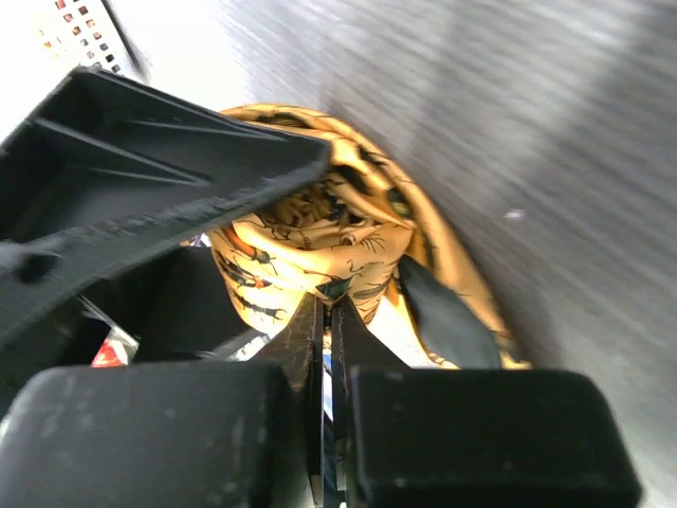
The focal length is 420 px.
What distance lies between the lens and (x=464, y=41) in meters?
0.076

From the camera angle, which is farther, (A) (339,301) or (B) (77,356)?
(B) (77,356)

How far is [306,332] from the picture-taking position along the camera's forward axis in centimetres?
10.2

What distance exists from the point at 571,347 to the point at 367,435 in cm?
8.6

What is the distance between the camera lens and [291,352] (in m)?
0.088

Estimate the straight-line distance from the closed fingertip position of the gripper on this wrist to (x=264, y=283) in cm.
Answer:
2.8

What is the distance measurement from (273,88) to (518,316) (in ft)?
0.398

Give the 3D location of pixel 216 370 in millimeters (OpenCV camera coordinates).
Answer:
(-10, 10, 35)

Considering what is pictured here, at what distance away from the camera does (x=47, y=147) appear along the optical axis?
11.7cm

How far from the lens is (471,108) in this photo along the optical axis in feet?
0.275

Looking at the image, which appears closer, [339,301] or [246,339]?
[339,301]

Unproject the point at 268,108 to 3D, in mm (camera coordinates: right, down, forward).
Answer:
(-24, -48, 138)

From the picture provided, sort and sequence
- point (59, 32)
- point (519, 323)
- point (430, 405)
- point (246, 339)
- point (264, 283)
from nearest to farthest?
point (430, 405), point (519, 323), point (264, 283), point (246, 339), point (59, 32)

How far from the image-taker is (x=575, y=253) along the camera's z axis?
0.082 meters

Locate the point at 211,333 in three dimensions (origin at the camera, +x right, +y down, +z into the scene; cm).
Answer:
(-5.2, 3.3, 16.8)

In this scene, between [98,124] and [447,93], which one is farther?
[98,124]

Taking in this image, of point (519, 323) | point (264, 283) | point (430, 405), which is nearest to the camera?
point (430, 405)

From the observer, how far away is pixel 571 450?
3.1 centimetres

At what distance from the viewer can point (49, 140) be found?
0.117 meters

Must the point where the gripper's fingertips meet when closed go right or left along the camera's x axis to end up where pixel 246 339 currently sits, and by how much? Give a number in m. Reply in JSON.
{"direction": "left", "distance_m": 0.035}

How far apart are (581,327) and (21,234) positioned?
0.467 ft

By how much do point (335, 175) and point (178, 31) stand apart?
0.165 meters

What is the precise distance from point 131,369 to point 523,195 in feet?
0.256

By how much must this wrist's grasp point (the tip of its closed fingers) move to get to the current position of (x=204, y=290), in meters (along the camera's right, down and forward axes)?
(-0.056, -0.002, 0.030)

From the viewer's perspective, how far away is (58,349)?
0.137 metres

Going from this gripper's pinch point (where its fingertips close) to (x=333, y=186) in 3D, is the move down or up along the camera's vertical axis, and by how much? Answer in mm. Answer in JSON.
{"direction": "up", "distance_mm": 38}
